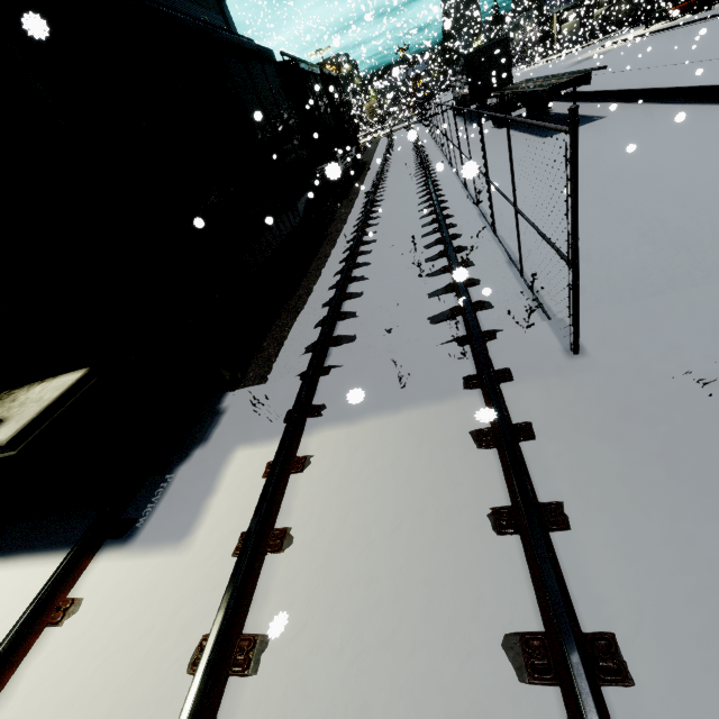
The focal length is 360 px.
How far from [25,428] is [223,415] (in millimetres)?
2083

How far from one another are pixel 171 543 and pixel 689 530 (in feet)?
12.8

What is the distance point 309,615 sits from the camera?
2.40 m

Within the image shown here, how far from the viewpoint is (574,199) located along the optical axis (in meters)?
2.71

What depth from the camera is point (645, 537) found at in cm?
212

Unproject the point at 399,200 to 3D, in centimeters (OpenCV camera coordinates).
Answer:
(131, -521, 1178)

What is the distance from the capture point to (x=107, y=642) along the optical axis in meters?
2.74

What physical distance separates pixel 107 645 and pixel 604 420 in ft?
13.7

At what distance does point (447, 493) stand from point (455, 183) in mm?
10794

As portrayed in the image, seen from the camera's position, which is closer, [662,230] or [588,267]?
[588,267]

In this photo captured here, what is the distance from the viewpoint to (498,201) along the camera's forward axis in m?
8.60

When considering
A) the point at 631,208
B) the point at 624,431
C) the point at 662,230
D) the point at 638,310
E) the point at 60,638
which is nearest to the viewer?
the point at 624,431

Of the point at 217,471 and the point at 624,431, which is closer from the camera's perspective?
the point at 624,431

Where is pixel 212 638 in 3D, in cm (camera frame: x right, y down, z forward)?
(-94, 179, 230)

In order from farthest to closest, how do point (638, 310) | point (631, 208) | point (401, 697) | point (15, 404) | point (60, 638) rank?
point (631, 208)
point (638, 310)
point (15, 404)
point (60, 638)
point (401, 697)

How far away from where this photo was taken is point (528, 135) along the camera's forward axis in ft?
50.7

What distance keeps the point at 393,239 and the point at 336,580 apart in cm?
754

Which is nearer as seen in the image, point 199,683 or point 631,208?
point 199,683

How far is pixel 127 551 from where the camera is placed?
11.1 feet

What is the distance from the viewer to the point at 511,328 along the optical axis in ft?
13.9

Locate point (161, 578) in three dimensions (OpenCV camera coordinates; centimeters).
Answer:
(-167, 184, 303)

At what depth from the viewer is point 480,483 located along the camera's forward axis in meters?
2.74

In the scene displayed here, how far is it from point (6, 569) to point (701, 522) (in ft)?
20.0
